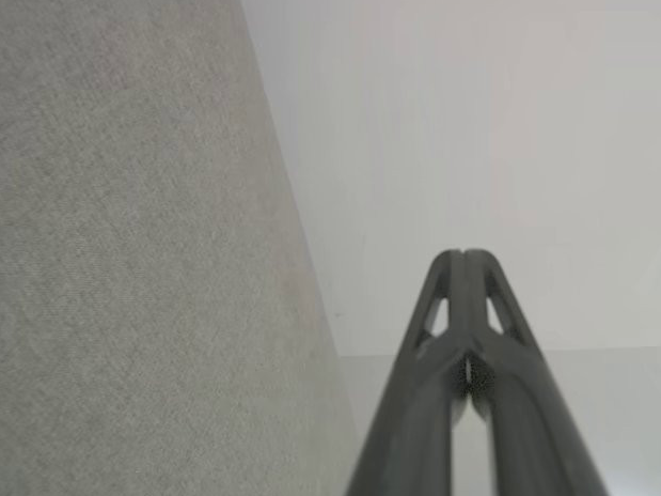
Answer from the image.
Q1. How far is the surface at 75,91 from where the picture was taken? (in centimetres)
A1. 21.7 cm

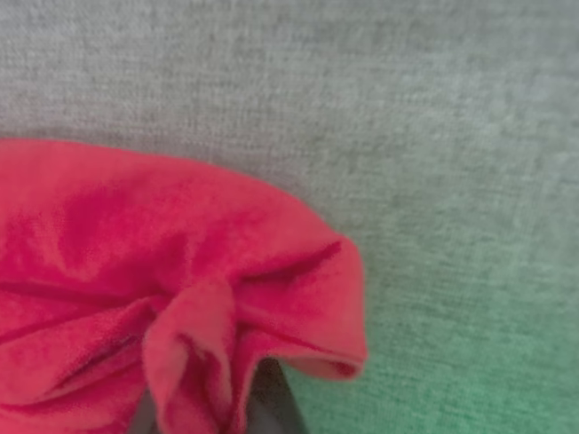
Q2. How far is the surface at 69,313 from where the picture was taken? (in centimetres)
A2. 8.9 cm

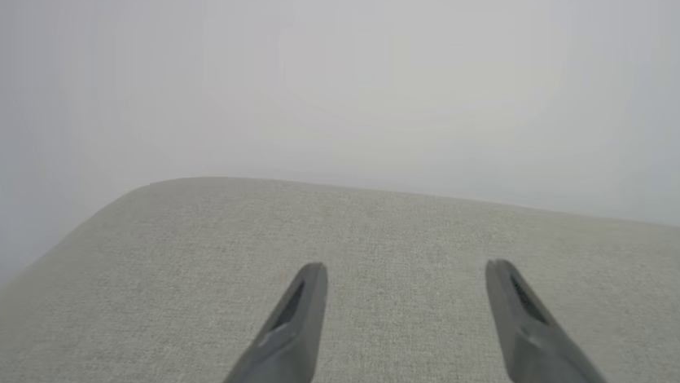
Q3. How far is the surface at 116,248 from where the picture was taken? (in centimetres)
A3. 36.8 cm

